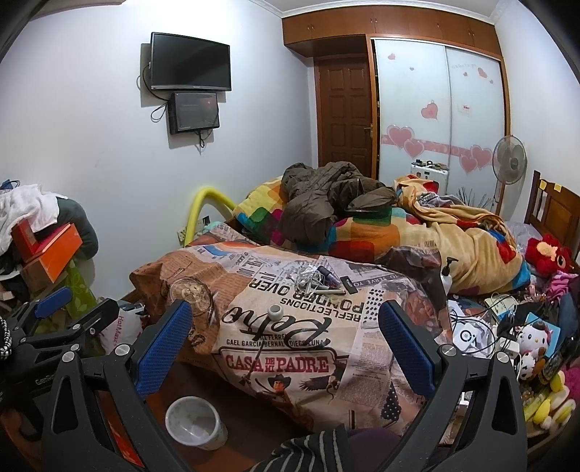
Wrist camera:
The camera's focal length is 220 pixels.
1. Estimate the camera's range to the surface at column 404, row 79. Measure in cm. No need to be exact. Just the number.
156
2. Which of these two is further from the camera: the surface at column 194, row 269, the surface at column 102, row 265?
surface at column 102, row 265
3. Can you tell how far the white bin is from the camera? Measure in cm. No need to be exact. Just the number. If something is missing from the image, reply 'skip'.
58
